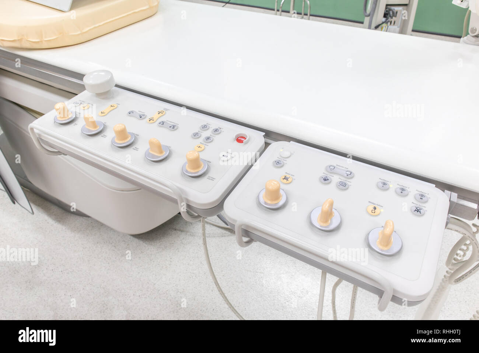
What's the length of the vector from the tall beige lever at pixel (386,236) to the second control panel at pixel (345,215)? Roughly is fine. Tell me briefly. Answer: Straight line: 85 millimetres.
Give the true size of the second control panel at pixel (345,215) along its longest axis. Roughly is fine. Tell me briefly. Answer: Looks like 342 millimetres.
Guess the length of the tall beige lever at pixel (386,236). Roughly is fine. Tell me briefly. Answer: 45 millimetres, roughly.
Depth to the second control panel at pixel (345,215), please. Roughly is fine. Tell me briefly. Answer: The depth is 678 millimetres.
